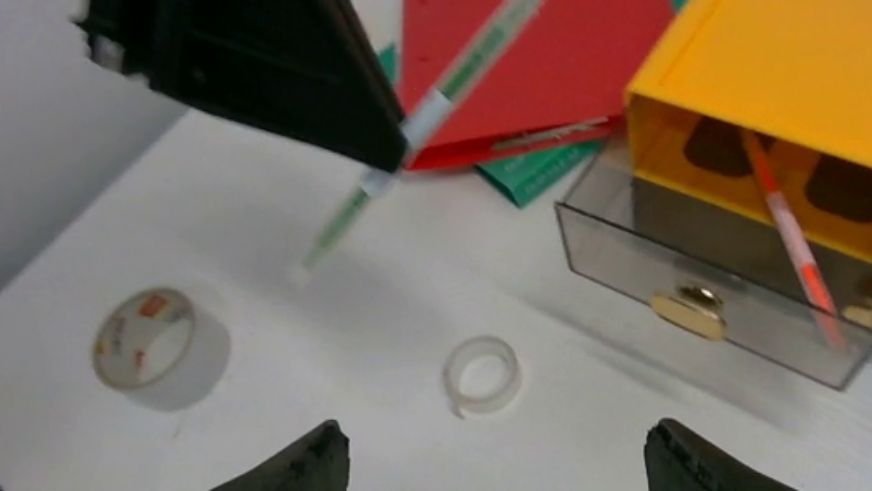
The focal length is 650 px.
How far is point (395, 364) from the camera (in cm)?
47.3
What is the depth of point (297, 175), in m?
0.576
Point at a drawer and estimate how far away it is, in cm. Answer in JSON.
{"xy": [712, 269], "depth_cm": 29.3}
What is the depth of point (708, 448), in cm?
12.1
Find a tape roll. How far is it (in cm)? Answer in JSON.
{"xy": [161, 349], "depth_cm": 52.2}
